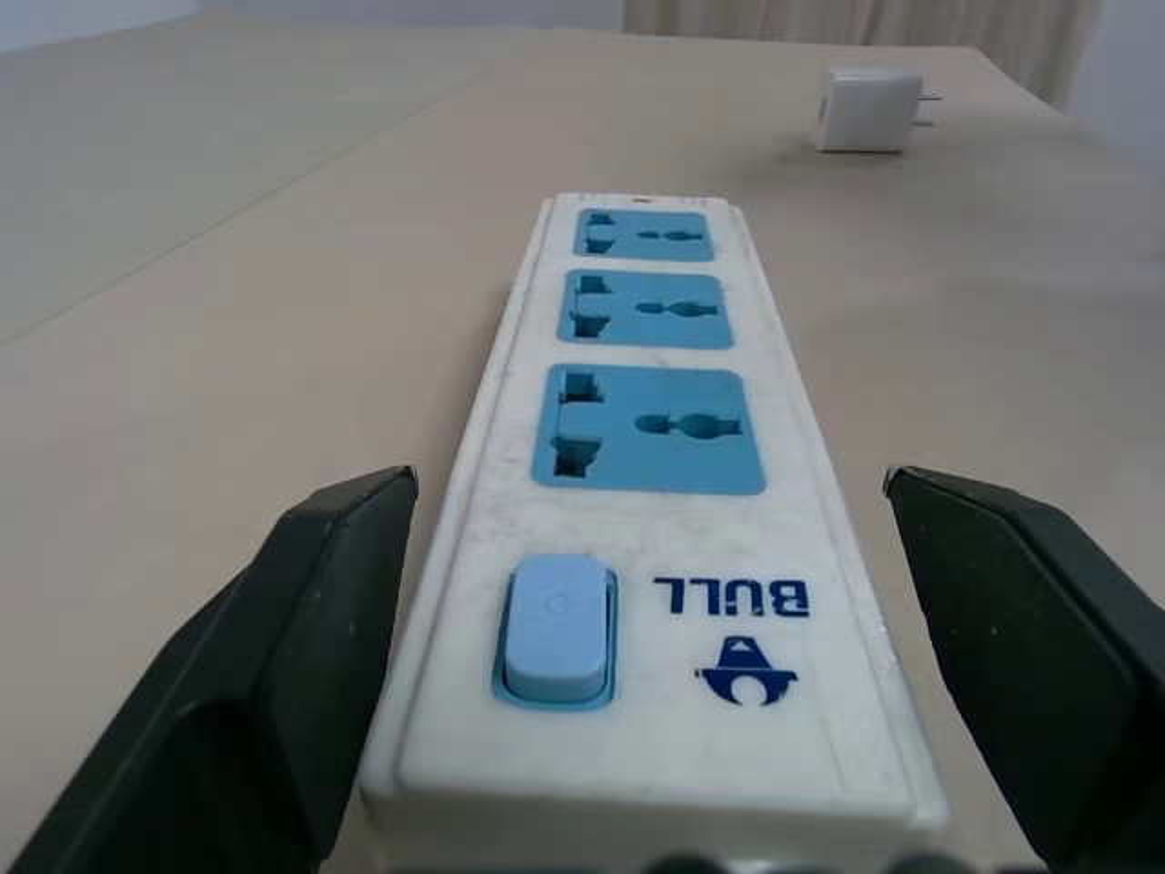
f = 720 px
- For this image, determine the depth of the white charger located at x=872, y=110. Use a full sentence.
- The distance from the camera to the white charger located at x=872, y=110 is 34.2 centimeters.
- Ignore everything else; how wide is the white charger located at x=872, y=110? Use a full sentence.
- The width across the white charger located at x=872, y=110 works out to 4.7 centimeters.
